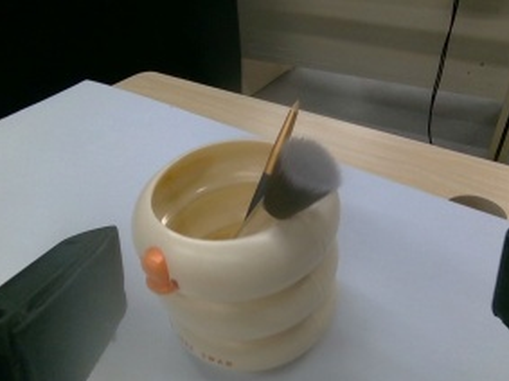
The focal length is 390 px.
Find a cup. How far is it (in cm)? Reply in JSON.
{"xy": [245, 288], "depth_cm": 16.5}
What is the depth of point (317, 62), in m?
1.539
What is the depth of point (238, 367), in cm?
20.7
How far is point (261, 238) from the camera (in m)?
0.160
